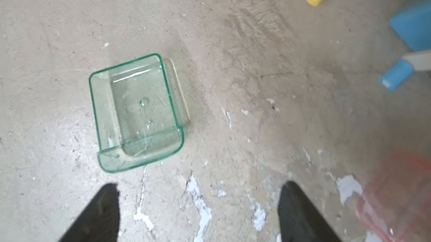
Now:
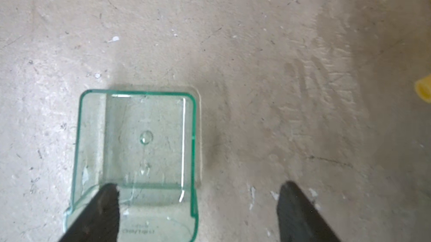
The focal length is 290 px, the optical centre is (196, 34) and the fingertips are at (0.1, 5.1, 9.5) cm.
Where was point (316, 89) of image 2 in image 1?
[250, 29]
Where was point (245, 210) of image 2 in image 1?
[227, 129]
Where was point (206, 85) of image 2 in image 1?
[174, 53]
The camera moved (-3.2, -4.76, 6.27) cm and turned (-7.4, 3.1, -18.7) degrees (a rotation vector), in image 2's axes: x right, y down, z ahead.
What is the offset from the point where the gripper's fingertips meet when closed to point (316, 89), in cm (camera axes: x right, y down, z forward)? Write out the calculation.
Same point in image 1: (250, 29)
Lens distortion: small
With the camera's turn undone = (250, 29) rotated by (7.4, -3.1, 18.7) degrees = (239, 7)
Shift in y = 7 - 89 = -82 px
Pixels from centre = 7 - 34 = -27 px
Depth = (focal length * move down - pixels from centre * move ahead) / shift = (290 * (-4.76) - (-27) * 6.27) / (-82) = (-1380.4 - (-169.29)) / (-82) = -1211.11 / (-82) = 14.8 cm
Right of the camera ≈ 6.1 cm
Down from the camera ≈ 2.6 cm
From the fingertips = (right, down, depth) - fingertips = (6.1, 2.6, 14.8) - (0.1, 5.1, 9.5) = (6.0, -2.5, 5.3) cm
Between the fingers? no
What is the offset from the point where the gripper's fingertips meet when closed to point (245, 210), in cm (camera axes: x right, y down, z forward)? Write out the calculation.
Same point in image 1: (227, 129)
Lens distortion: small
With the camera's turn undone = (227, 129) rotated by (7.4, -3.1, 18.7) degrees = (186, 92)
Shift in y = 92 - 210 = -118 px
Pixels from centre = 92 - 34 = 58 px
Depth = (focal length * move down - pixels from centre * move ahead) / shift = (290 * (-4.76) - 58 * 6.27) / (-118) = (-1380.4 - 363.66) / (-118) = -1744.06 / (-118) = 14.8 cm
Right of the camera ≈ 2.5 cm
Down from the camera ≈ 8.4 cm
From the fingertips = (right, down, depth) - fingertips = (2.5, 8.4, 14.8) - (0.1, 5.1, 9.5) = (2.4, 3.3, 5.3) cm
Between the fingers? no
